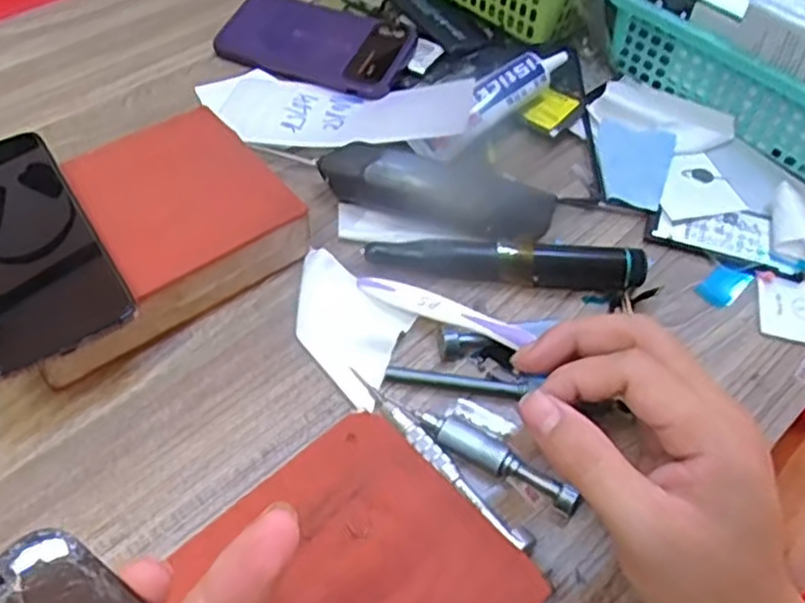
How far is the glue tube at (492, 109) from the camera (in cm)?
52.1
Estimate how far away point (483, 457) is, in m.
0.361
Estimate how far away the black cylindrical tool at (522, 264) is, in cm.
43.8
